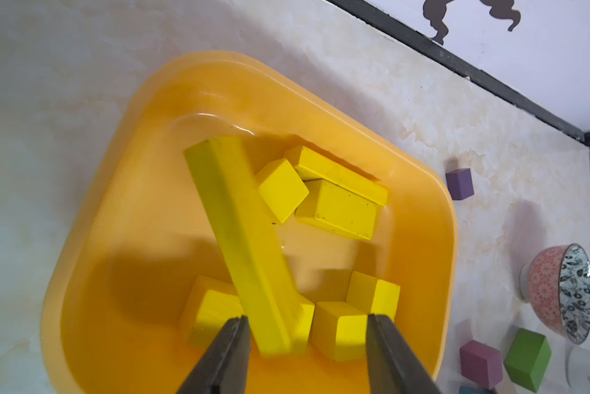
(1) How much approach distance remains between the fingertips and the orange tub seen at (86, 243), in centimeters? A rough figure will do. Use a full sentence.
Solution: The forward offset of the orange tub seen at (86, 243) from the gripper's fingertips along the gripper's pointing direction is 3 cm.
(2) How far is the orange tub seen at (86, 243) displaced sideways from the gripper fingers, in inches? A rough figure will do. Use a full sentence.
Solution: Laterally, the orange tub seen at (86, 243) lies away from the gripper tips by 3 in to the left.
